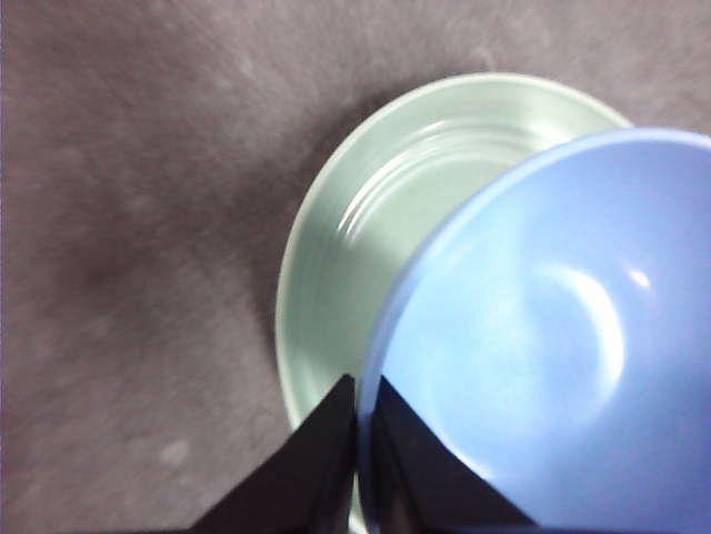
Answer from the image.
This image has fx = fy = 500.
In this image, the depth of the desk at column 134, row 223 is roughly 187 millimeters.
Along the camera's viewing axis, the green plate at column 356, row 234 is 199 millimeters out.
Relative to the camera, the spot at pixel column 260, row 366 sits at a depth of 193 millimeters.
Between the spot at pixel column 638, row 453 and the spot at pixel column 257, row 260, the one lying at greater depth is the spot at pixel column 257, row 260.
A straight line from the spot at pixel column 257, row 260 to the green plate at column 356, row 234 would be 40 millimeters long.
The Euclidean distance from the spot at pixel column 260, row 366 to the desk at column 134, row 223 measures 71 millimeters.
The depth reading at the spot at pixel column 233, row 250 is 195 millimeters.
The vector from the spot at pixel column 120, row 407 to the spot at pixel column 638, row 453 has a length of 173 millimeters.
